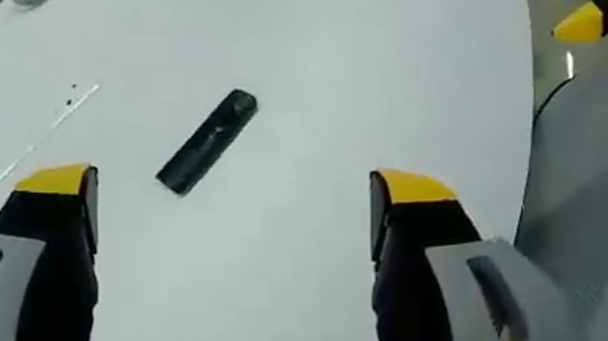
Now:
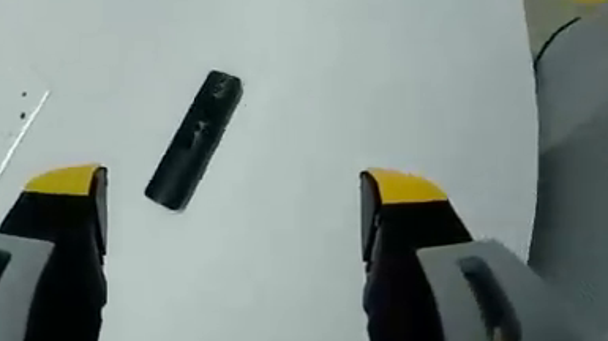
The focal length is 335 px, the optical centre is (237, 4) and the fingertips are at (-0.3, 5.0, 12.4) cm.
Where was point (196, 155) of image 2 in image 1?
[208, 152]
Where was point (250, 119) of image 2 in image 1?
[261, 129]
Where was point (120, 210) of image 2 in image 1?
[133, 189]
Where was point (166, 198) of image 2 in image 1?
[174, 182]
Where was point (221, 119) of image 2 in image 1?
[236, 126]
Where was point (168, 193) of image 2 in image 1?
[177, 178]
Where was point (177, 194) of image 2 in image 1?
[185, 181]
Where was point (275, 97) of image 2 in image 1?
[285, 115]
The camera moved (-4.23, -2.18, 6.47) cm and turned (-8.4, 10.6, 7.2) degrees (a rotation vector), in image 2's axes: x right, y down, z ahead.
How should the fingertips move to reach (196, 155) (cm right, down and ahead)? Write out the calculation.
Same point in image 1: (208, 152)
Lens distortion: large, but it mostly cancels out here
Without the rotation = (208, 152) rotated by (8.4, -10.6, -7.2) degrees = (163, 106)
Shift in y = 106 − 155 = -49 px
Pixels from centre = 106 − 4 = 102 px
Depth = (focal length × move down − pixels from centre × move ahead) ÷ shift = (335 × (-2.18) − 102 × 6.47) ÷ (-49) = (-730.3 − 659.94) ÷ (-49) = -1390.24 ÷ (-49) = 28.4 cm
Right of the camera ≈ -3.8 cm
Down from the camera ≈ 13.9 cm
Offset = (right, down, depth) − fingertips = (-3.8, 13.9, 28.4) − (-0.3, 5.0, 12.4) = (-3.5, 8.9, 16.0) cm
Would closing now pinch that exact spot? no
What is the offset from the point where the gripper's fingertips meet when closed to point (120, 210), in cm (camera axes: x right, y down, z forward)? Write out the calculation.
Same point in image 1: (133, 189)
Lens distortion: too large to triangulate
Estimated depth ≈ 26.7 cm
Right of the camera ≈ -11.4 cm
Down from the camera ≈ 20.2 cm
Offset = (right, down, depth) − fingertips = (-11.4, 20.2, 26.7) − (-0.3, 5.0, 12.4) = (-11.1, 15.2, 14.3) cm
Would closing now pinch that exact spot? no
